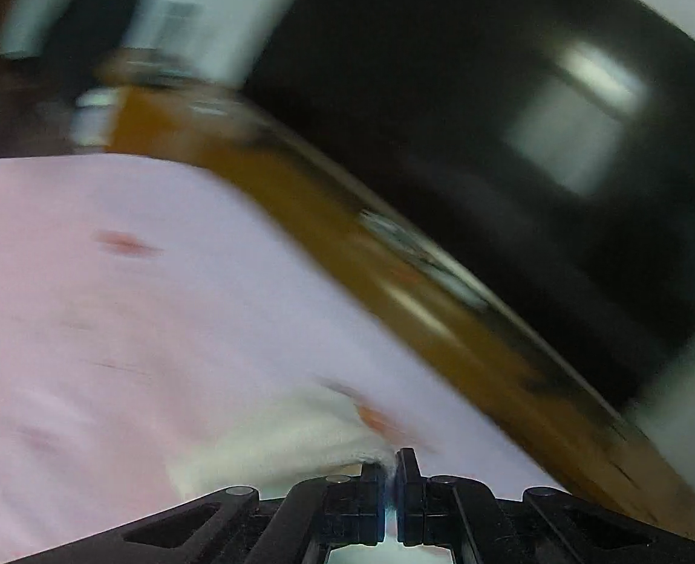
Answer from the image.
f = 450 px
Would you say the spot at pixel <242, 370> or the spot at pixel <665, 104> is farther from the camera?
The spot at pixel <665, 104>.
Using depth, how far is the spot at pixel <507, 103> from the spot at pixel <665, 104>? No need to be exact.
31 cm.
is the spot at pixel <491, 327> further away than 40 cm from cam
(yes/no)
Yes.
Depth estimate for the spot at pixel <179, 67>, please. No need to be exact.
132 cm.
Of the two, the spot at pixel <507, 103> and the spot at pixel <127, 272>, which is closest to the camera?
The spot at pixel <127, 272>.
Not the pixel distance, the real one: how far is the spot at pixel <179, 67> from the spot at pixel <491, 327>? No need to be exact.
126 cm.
